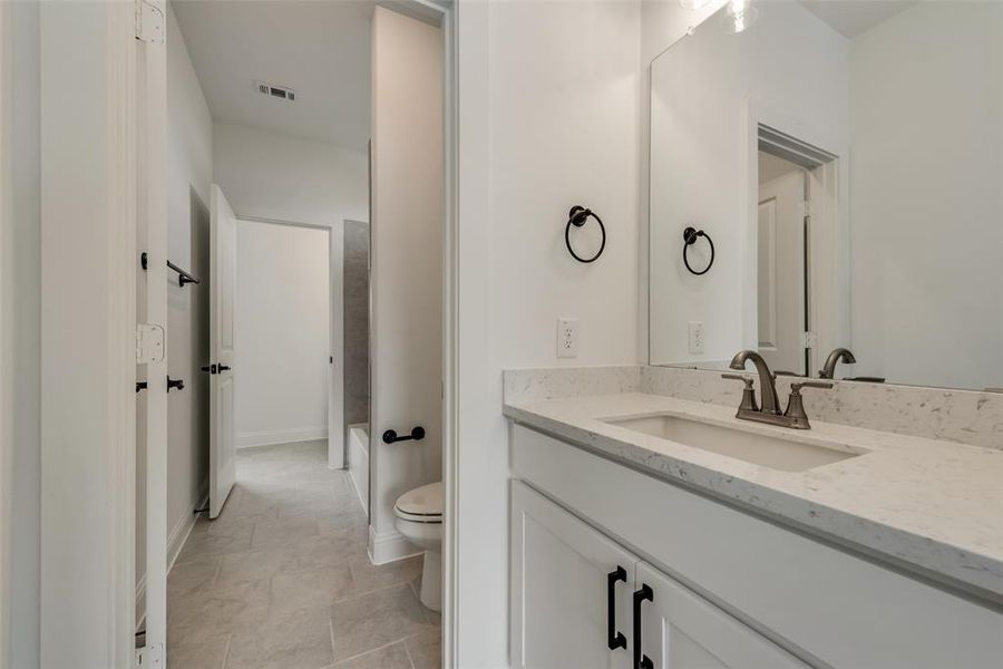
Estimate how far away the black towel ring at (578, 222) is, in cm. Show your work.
Endpoints: (584, 206), (584, 264)
Physical size ≈ 18.3 cm
Size in the image = 264 − 206 = 58 px
Focal length ≈ 400 px
Depth = focal length × physical size ÷ size in the image = 400 × 18.3 ÷ 58 = 126.2 cm
